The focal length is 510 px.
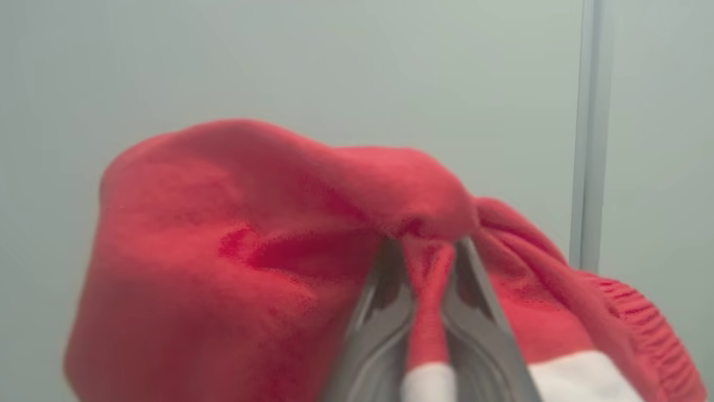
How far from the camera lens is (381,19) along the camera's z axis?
63.1cm

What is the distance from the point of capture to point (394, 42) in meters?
0.64

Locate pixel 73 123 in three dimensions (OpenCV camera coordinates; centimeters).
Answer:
(-27.3, -7.6, 53.0)

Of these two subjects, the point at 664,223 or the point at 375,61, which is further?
the point at 664,223

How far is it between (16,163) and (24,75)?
0.271 feet

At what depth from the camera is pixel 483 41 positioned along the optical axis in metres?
0.69

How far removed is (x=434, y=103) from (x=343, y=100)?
129mm

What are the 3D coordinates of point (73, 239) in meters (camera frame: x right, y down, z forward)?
(-0.276, 0.037, 0.543)

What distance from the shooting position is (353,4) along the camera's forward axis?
61.5 cm

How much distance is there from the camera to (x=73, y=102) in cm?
52.7

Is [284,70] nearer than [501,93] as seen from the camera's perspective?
Yes

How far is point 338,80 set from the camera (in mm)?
622

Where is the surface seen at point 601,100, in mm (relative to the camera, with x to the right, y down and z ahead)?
(402, -165, 788)

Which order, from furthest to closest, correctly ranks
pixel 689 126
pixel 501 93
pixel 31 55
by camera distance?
pixel 689 126 > pixel 501 93 > pixel 31 55

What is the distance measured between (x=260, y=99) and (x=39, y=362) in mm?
340

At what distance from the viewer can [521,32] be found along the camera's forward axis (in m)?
0.71

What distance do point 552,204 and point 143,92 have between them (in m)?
0.58

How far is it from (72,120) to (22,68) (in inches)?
2.44

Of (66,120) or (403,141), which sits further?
(403,141)

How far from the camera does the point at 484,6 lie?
2.248ft

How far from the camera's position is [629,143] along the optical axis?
819 millimetres

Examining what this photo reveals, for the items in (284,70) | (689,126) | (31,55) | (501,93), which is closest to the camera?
(31,55)

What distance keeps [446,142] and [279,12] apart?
0.27 metres
